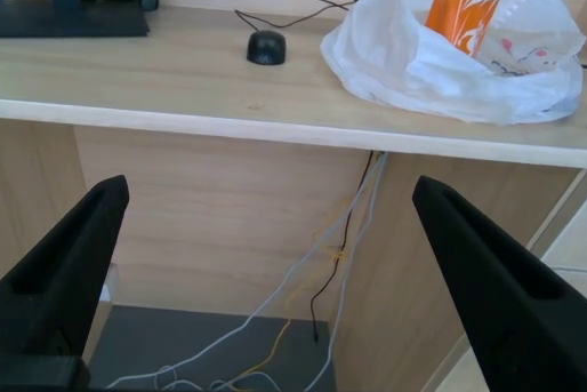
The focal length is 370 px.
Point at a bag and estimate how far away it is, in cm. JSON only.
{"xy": [397, 64], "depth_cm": 33.2}
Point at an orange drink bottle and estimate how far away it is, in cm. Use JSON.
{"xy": [464, 7], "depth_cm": 36.2}
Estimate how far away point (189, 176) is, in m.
0.907
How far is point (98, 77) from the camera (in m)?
0.400
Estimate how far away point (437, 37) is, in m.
0.300
